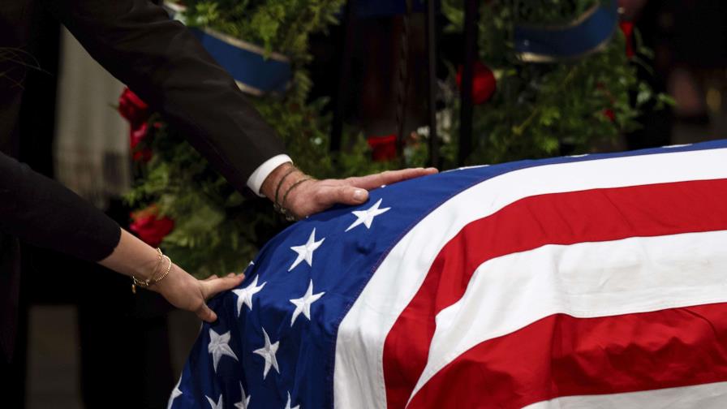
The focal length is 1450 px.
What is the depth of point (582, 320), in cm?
159.5
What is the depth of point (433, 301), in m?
1.642
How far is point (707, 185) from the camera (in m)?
1.758
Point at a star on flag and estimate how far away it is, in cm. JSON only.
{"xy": [268, 354], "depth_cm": 182.4}
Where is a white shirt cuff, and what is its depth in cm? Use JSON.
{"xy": [265, 172], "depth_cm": 206.5}
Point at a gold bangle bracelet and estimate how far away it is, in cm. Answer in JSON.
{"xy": [152, 279], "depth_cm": 194.1}
